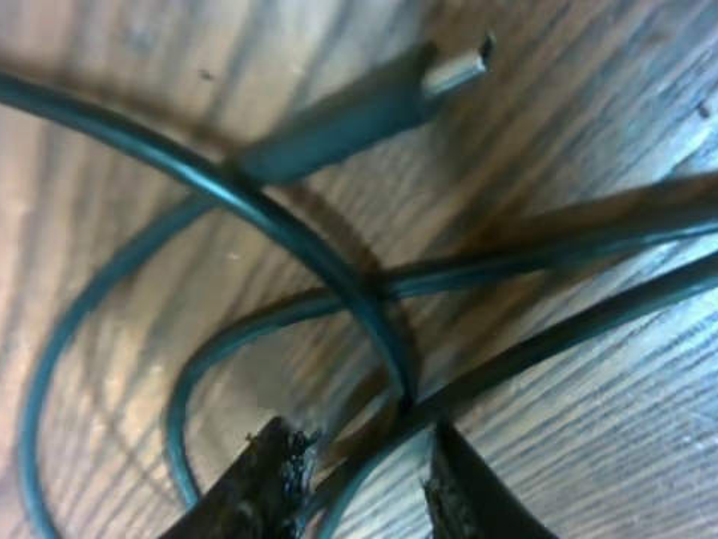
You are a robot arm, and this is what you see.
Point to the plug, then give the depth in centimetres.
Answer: (445,72), 6 centimeters
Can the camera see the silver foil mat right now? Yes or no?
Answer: No
